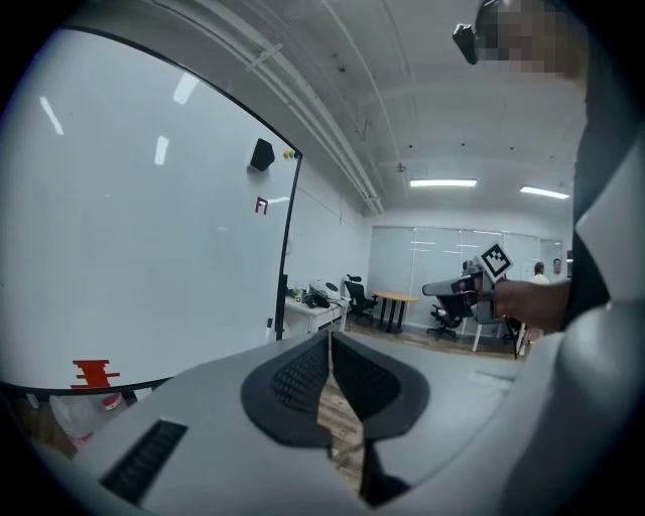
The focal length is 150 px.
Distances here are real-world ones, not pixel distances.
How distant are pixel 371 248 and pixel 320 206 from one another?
190.9cm

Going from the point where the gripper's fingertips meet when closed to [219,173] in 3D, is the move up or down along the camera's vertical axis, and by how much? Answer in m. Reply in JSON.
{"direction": "up", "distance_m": 0.303}

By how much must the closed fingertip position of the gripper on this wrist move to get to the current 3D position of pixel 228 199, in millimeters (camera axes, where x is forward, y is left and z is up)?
(295, 301, 234)

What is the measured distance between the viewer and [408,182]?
3.125 m

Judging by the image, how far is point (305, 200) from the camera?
2079mm

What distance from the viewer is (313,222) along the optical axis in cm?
226.8

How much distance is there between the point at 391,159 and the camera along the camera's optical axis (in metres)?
2.821

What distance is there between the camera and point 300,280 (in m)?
2.132

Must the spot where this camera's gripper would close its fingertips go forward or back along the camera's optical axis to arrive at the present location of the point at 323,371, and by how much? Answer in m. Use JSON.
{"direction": "back", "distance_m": 0.021}

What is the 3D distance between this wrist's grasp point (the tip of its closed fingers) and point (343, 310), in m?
1.949

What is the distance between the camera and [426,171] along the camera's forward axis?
2854 mm

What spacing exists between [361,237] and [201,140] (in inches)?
149.46

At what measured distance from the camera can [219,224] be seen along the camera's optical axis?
1.286 feet

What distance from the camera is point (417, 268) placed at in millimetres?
3203

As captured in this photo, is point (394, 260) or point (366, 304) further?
point (394, 260)

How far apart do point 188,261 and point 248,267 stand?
19.5 centimetres

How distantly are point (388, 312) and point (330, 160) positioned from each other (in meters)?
3.434

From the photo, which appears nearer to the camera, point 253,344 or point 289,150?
point 253,344

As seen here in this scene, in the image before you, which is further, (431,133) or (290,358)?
(431,133)

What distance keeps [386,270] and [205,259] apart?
3661 millimetres

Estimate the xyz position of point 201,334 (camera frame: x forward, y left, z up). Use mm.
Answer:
(351, 365, -227)

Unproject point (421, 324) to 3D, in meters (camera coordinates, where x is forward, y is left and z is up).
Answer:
(2.995, -2.245, -1.524)

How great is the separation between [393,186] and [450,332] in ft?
12.206

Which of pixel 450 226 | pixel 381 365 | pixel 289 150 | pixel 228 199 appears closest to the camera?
pixel 381 365

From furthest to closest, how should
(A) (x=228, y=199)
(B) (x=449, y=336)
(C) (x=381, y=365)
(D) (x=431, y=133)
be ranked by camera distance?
(B) (x=449, y=336) → (D) (x=431, y=133) → (A) (x=228, y=199) → (C) (x=381, y=365)

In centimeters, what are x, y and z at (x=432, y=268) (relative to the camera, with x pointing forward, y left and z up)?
(304.3, -247.9, -24.3)

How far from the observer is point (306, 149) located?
198.0 centimetres
